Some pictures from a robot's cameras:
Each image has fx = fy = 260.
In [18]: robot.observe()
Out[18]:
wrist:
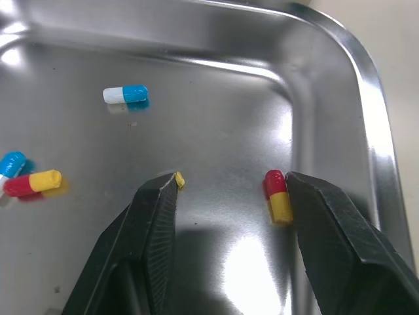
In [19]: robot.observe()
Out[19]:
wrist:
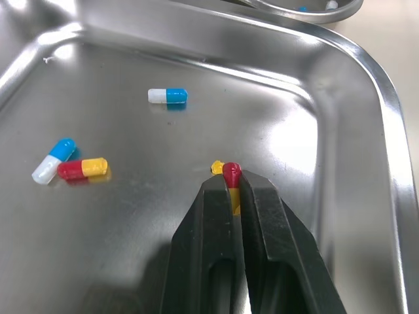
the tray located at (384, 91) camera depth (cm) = 11.8
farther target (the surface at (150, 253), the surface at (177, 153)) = surface at (177, 153)
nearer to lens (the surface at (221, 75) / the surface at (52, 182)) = surface at (52, 182)
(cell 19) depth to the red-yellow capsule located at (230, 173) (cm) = 10.5
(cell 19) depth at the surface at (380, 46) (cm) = 16.8
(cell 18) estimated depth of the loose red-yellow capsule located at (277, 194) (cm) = 10.1
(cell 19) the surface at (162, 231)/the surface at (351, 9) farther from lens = surface at (351, 9)
